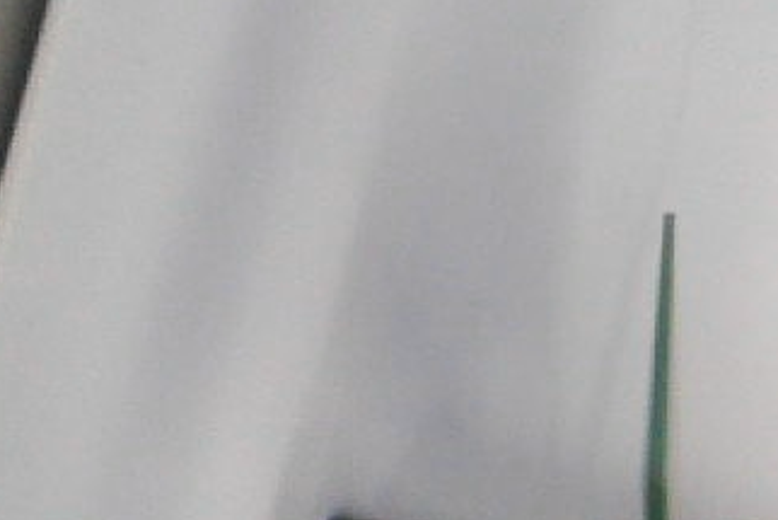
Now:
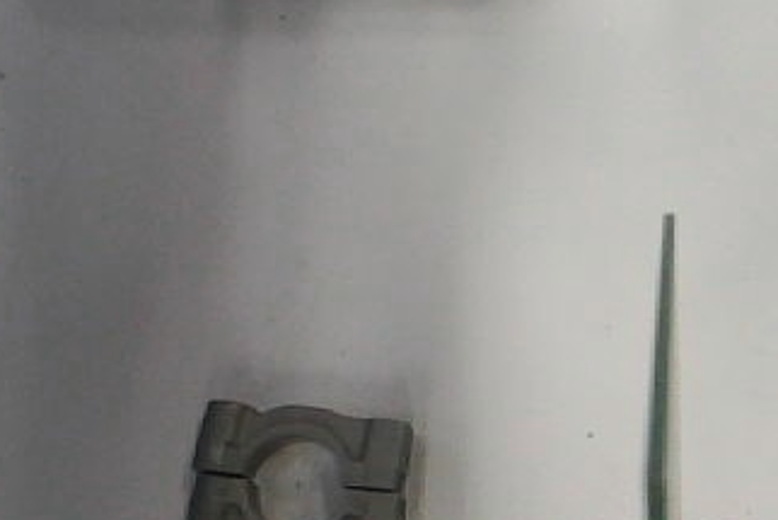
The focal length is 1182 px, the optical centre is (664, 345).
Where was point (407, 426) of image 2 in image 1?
out of view
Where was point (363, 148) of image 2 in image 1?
out of view
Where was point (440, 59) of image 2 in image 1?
out of view
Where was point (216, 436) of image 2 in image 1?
out of view
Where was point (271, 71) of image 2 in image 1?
out of view
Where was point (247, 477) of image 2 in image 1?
out of view
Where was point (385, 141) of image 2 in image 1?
out of view
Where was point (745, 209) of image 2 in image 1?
out of view
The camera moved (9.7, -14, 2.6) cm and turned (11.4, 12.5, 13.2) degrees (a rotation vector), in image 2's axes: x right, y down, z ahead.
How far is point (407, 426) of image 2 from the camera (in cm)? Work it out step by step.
In image 1: out of view, so can't triangulate
Estimated depth ≈ 31.0 cm
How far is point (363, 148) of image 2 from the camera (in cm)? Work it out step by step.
In image 1: out of view, so can't triangulate
Estimated depth ≈ 34.4 cm
